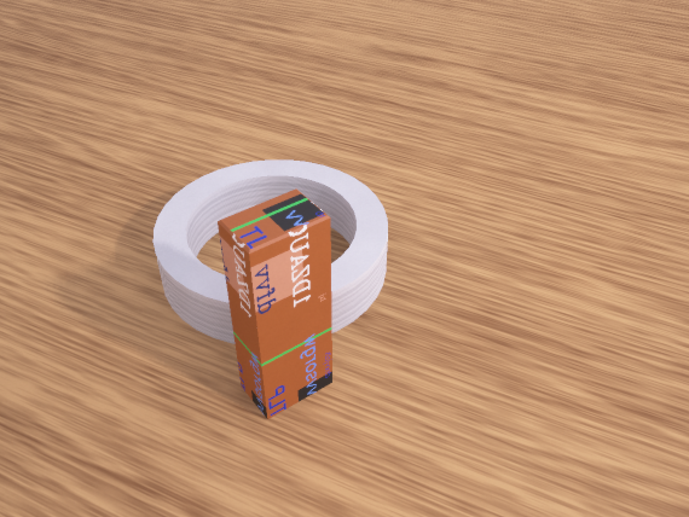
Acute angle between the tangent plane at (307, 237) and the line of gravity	0°
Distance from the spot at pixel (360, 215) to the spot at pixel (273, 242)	11.1 centimeters
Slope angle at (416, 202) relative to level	0°
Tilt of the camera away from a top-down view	49°
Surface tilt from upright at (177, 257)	90°
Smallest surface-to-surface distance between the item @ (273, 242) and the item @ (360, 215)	0.6 centimeters
